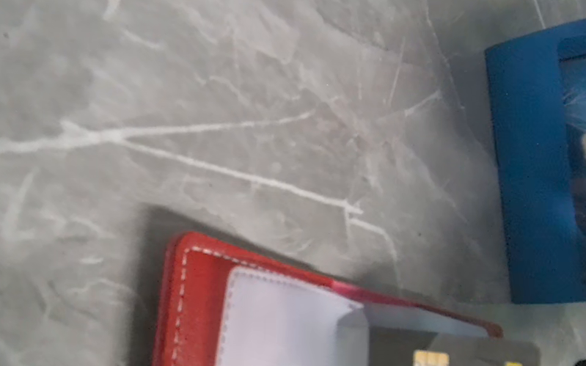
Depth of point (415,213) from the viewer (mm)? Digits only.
175

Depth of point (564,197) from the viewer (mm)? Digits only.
227

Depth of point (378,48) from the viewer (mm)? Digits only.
172

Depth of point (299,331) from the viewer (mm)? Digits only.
110

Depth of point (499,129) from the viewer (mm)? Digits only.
237

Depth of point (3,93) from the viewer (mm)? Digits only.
76

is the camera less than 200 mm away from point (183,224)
Yes

